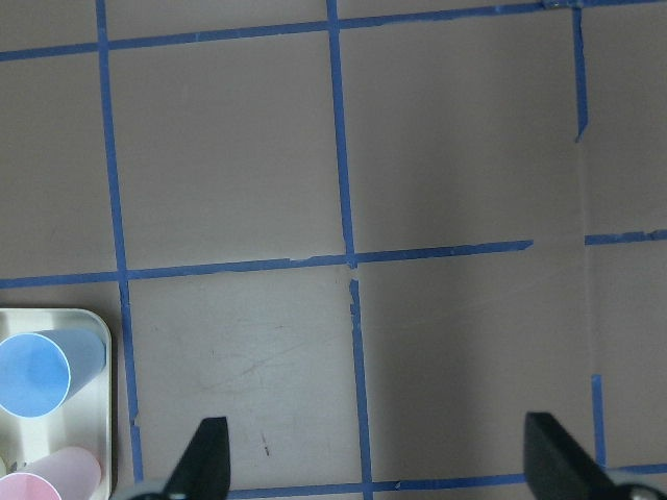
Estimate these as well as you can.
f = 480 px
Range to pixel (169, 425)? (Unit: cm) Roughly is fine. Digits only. 51
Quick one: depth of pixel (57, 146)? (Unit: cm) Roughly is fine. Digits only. 51
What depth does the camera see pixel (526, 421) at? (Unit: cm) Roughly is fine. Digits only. 15
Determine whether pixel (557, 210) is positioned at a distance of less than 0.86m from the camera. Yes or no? Yes
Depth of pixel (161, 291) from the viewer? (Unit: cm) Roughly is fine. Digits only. 51
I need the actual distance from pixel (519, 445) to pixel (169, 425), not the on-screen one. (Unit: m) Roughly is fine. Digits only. 0.37
